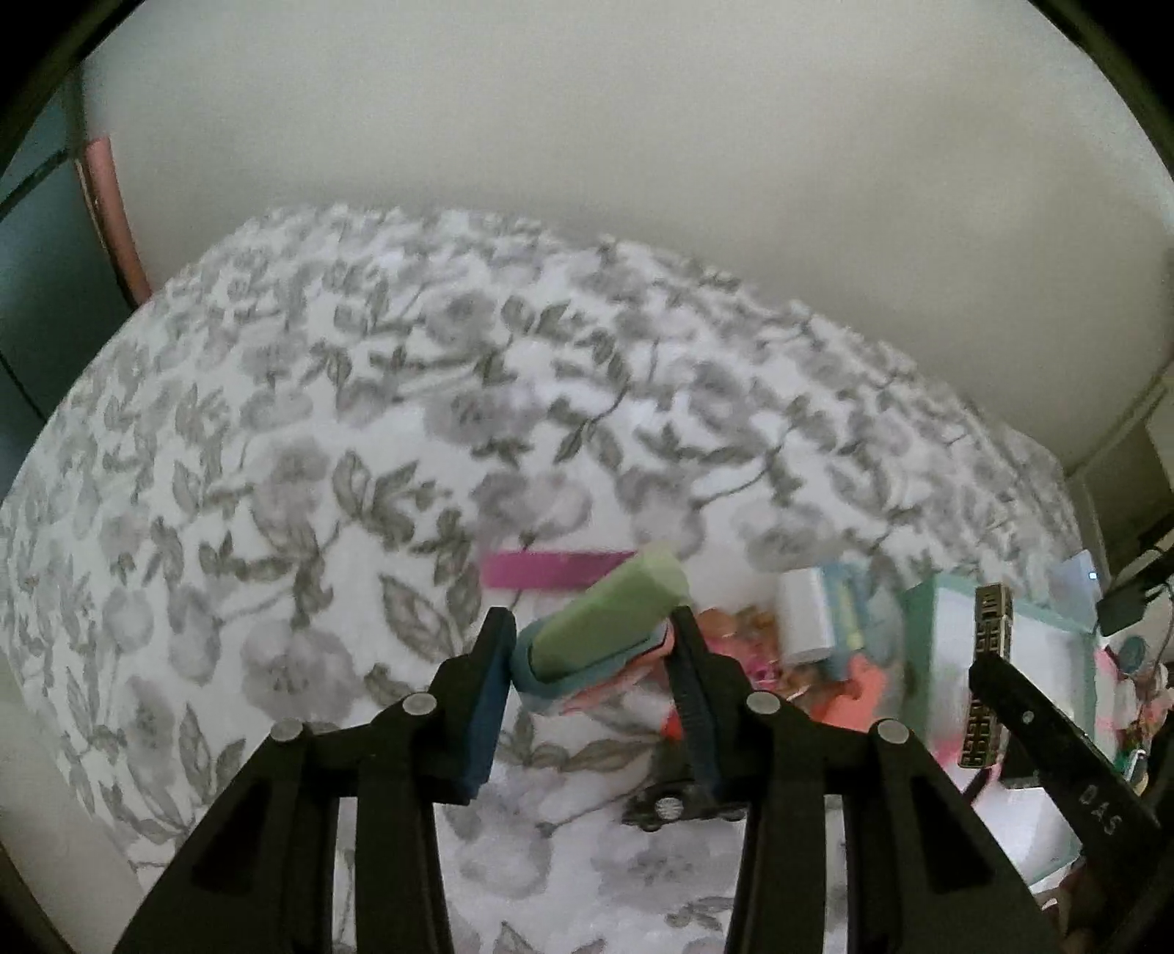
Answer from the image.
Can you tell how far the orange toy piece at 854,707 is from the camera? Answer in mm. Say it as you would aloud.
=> one hundred eighty-eight millimetres
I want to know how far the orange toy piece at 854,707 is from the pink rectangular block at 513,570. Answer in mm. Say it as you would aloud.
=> one hundred ninety-four millimetres
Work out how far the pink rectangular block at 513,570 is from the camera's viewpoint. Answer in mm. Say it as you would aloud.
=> two hundred twenty-four millimetres
